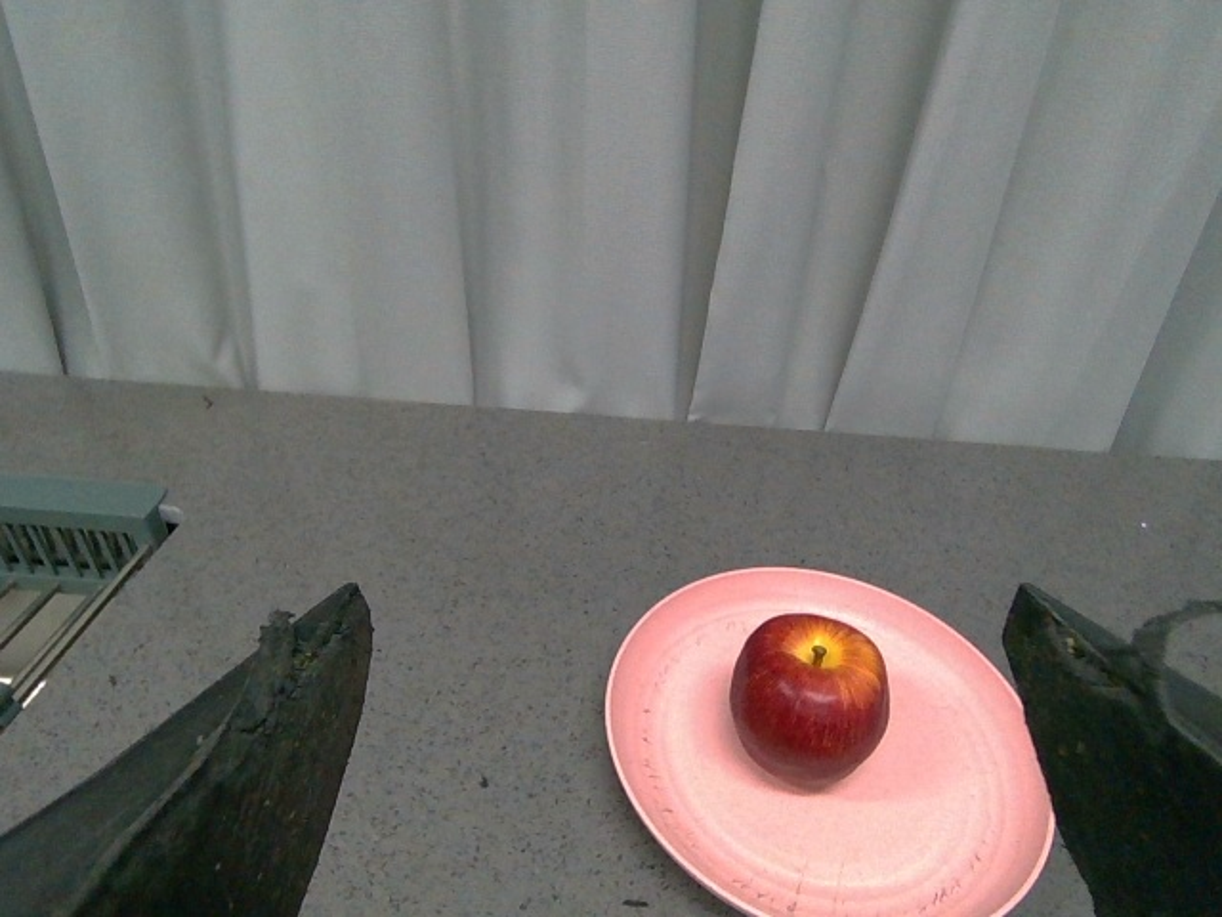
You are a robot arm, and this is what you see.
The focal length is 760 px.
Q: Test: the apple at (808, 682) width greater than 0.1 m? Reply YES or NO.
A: NO
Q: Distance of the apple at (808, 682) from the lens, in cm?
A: roughly 35.7 cm
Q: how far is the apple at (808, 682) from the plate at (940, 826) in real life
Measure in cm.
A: roughly 10.3 cm
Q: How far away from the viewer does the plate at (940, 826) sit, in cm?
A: roughly 37.1 cm
